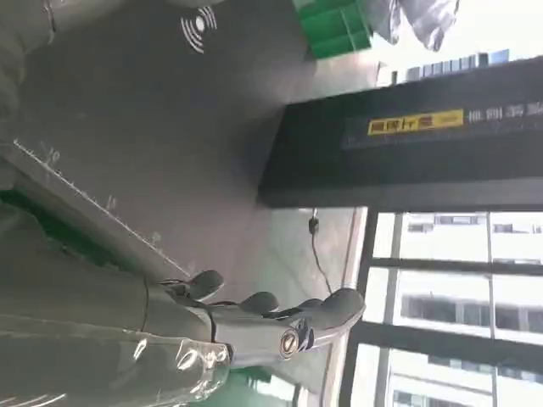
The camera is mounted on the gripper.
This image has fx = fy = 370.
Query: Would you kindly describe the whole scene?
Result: The view is tilted sideways and shows an indoor space with a grey robotic arm and hand near a dark surface that has white markings along its edge. A dark box-like object with a yellow label stands nearby, and a green container is at the top. Large windows on the right look out on a pale building.
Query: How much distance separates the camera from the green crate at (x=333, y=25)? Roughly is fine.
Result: 523 mm.
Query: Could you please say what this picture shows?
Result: A grey robotic hand and arm are seen beside a dark flat surface with white markings, with a black box-like object and large windows nearby.
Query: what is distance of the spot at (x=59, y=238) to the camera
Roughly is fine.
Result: 223 mm.
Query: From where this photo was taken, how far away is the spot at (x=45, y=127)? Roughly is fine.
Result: 205 mm.
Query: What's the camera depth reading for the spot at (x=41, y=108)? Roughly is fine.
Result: 203 mm.
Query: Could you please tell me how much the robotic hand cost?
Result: Sorry, the photo can't show its price.
